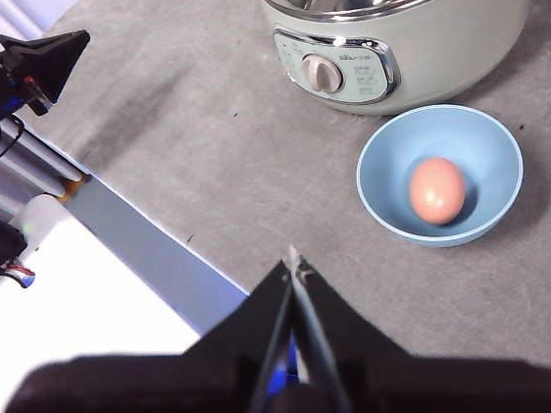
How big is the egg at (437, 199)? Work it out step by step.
Real span ≈ 5.6 cm
Edge pixels: (437, 157), (437, 224)
Span in the image = 224 - 157 = 67 px
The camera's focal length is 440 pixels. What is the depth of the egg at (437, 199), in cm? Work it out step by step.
Depth = focal length · real span / span in the image = 440 · 5.6 / 67 = 36.8 cm
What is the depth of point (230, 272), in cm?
41.2
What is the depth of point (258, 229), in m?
0.427
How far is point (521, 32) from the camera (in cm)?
44.3
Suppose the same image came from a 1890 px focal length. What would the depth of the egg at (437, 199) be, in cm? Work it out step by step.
Depth = focal length · real span / span in the image = 1890 · 5.6 / 67 = 158.0 cm
